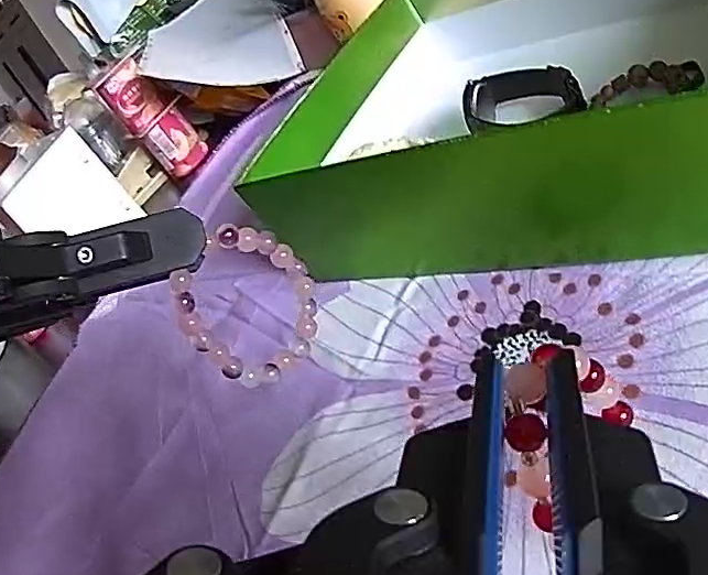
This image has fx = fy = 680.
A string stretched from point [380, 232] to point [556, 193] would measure 0.09 metres.
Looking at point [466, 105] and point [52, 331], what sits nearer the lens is point [466, 105].
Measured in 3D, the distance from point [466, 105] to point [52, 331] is 0.45 metres.
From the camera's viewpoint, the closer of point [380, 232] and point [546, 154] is point [546, 154].
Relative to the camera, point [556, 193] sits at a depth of 0.24 metres.
